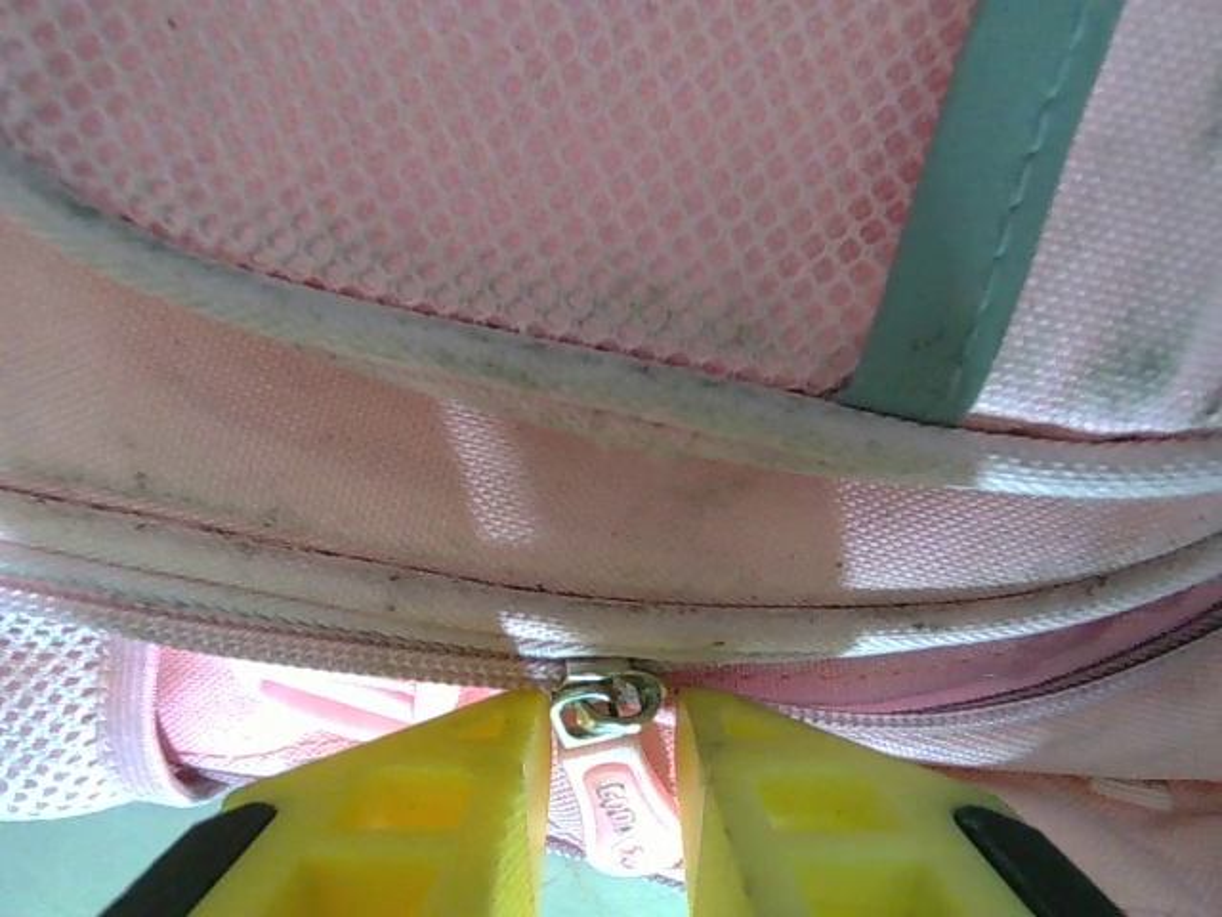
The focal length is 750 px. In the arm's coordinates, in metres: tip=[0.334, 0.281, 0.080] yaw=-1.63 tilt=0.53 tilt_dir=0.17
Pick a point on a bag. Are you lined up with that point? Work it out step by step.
Bag: at (757, 348)
Where the gripper would land: (618, 726)
Gap right in the picture: about 0.016 m
Gap up in the picture: about 0.041 m
Picture right, in the arm's axes = (cos(yaw), sin(yaw)) = (cos(-1.63), sin(-1.63)) = (-0.059, -0.998)
Picture up, in the arm's axes = (-sin(yaw), cos(yaw)) = (0.998, -0.059)
Move = gap right * picture right + gap up * picture up = 0.016 * (-0.059, -0.998) + 0.041 * (0.998, -0.059) = (0.040, -0.018) m
Goal = tip + move = (0.334, 0.281) + (0.040, -0.018) = (0.374, 0.263) m
Distance to move = sqrt(0.040^2 + (-0.018)^2) = 0.044 m
Lined up (within 0.02 m)? 0.044 >= 0.02, so no
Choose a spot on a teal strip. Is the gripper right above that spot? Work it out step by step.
Teal strip: at (1033, 52)
Where the gripper would land: (618, 726)
Gap right in the picture: about 0.034 m
Gap up in the picture: about 0.061 m
Picture right, in the arm's axes = (cos(yaw), sin(yaw)) = (cos(-1.63), sin(-1.63)) = (-0.059, -0.998)
Picture up, in the arm's axes = (-sin(yaw), cos(yaw)) = (0.998, -0.059)
Move = gap right * picture right + gap up * picture up = 0.034 * (-0.059, -0.998) + 0.061 * (0.998, -0.059) = (0.059, -0.038) m
Goal = tip + move = (0.334, 0.281) + (0.059, -0.038) = (0.393, 0.243) m
Distance to move = sqrt(0.059^2 + (-0.038)^2) = 0.070 m
Lined up (within 0.02 m)? 0.070 >= 0.02, so no
